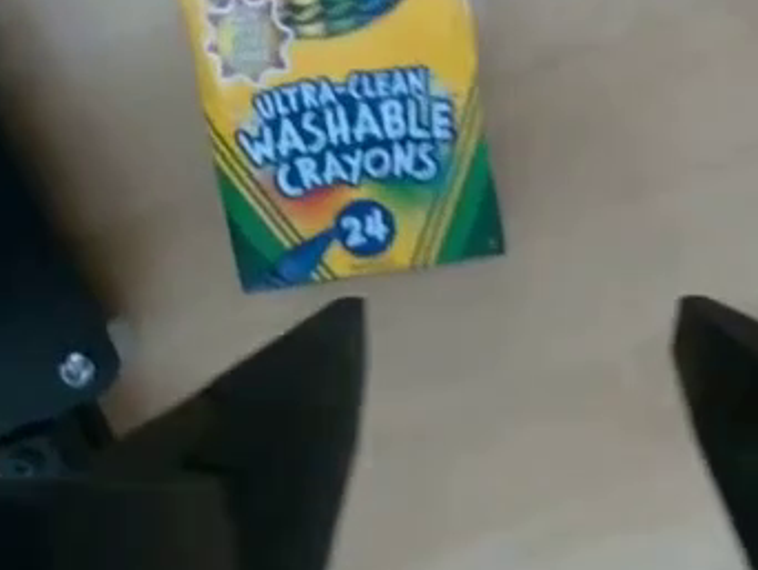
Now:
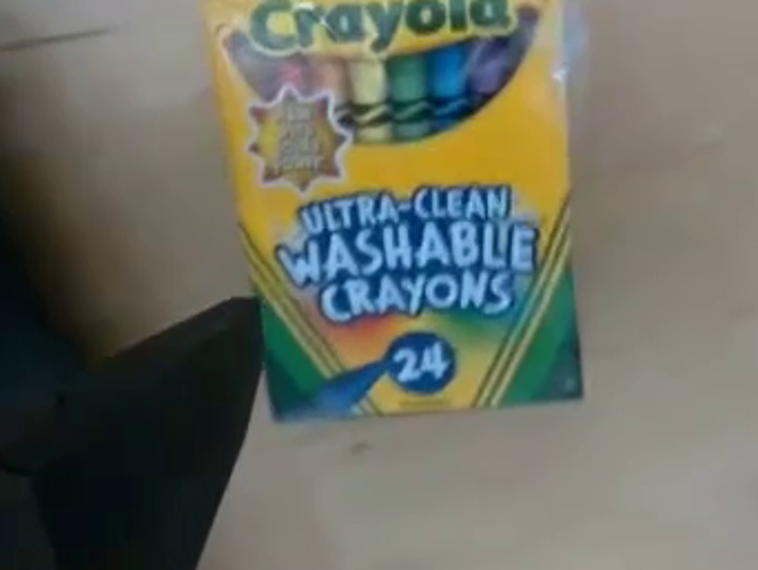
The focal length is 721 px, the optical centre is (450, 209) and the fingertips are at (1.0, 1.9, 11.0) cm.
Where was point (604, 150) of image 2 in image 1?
[514, 52]
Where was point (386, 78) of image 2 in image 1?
out of view
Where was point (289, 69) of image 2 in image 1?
out of view
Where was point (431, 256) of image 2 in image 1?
[366, 132]
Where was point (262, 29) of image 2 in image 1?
out of view
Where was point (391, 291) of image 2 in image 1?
[334, 165]
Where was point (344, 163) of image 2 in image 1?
[288, 55]
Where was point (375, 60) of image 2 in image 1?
out of view
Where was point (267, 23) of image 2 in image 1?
out of view
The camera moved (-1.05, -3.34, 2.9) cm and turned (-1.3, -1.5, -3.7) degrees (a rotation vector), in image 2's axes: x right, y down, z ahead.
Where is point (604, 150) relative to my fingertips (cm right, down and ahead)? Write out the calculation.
Match in image 1: (514, 52)
Lens distortion: small
With the camera's turn undone = (514, 52) rotated by (1.3, 1.5, 3.7) degrees = (544, 39)
Disparity in y = 39 − 150 = -111 px
Pixels from centre = 39 − 209 = -170 px
Depth = (focal length × move down − pixels from centre × move ahead) / disparity = (721 × (-3.34) − (-170) × 2.9) / (-111) = (-2408.14 − (-493)) / (-111) = -1915.14 / (-111) = 17.3 cm
Right of the camera = (x − centre x) × depth / focal length = (604 − 450) × 17.3 / 721 = 3.7 cm
Down from the camera = (y − centre y) × depth / focal length = (150 − 209) × 17.3 / 721 = -1.4 cm
Offset = (right, down, depth) − fingertips = (3.7, -1.4, 17.3) − (1.0, 1.9, 11.0) = (2.7, -3.3, 6.3) cm
Between the fingers? no
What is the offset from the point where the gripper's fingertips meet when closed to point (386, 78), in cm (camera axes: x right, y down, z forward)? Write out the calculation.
Match in image 1: out of view, so can't triangulate
Depth ≈ 13.8 cm
Right of the camera = (x − centre x) × depth / focal length = (386 − 450) × 13.8 / 721 = -1.2 cm
Down from the camera = (y − centre y) × depth / focal length = (78 − 209) × 13.8 / 721 = -2.5 cm
Offset = (right, down, depth) − fingertips = (-1.2, -2.5, 13.8) − (1.0, 1.9, 11.0) = (-2.2, -4.4, 2.8) cm
Between the fingers? no
